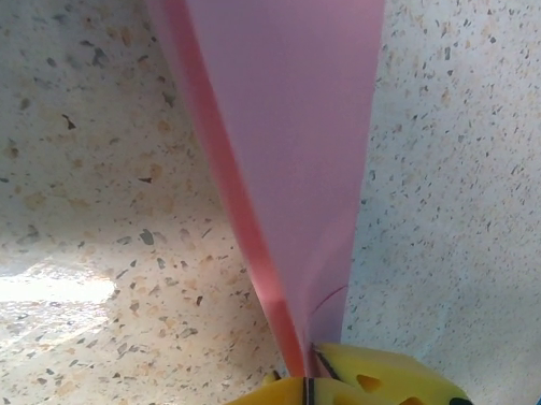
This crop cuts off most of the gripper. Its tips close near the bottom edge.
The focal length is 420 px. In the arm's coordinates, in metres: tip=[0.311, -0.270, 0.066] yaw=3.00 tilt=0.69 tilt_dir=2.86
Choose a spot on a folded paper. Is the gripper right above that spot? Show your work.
Folded paper: at (293, 130)
Spot straight below the gripper: (198, 285)
Error right in the image ≈ 0.036 m
Error up in the image ≈ 0.042 m
Image right, in the arm's axes = (cos(yaw), sin(yaw)) = (cos(3.00), sin(3.00)) = (-0.990, 0.141)
Image up, in the arm's axes = (-sin(yaw), cos(yaw)) = (-0.141, -0.990)
Move = error right × image right + error up × image up = 0.036 × (-0.990, 0.141) + 0.042 × (-0.141, -0.990) = (-0.042, -0.037) m
Goal = tip + move = (0.311, -0.270) + (-0.042, -0.037) = (0.269, -0.307) m
Length of the move = √((-0.042)² + (-0.037)²) = 0.056 m
Lined up (within 0.02 m)? 0.056 ≥ 0.02, so no
